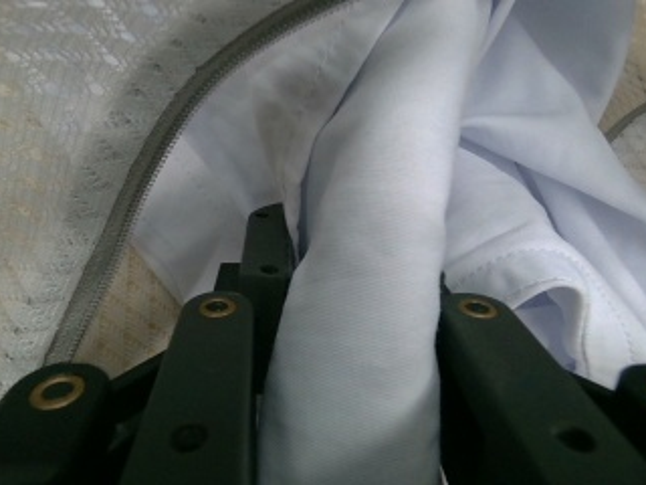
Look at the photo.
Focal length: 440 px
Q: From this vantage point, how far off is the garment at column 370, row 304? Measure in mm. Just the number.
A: 67
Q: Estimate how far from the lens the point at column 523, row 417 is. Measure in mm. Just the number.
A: 53
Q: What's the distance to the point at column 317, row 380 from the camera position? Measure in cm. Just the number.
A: 6
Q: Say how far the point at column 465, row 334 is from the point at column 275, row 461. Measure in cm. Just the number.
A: 3
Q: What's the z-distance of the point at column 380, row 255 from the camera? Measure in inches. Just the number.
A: 3
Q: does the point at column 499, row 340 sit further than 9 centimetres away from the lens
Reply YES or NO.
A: NO
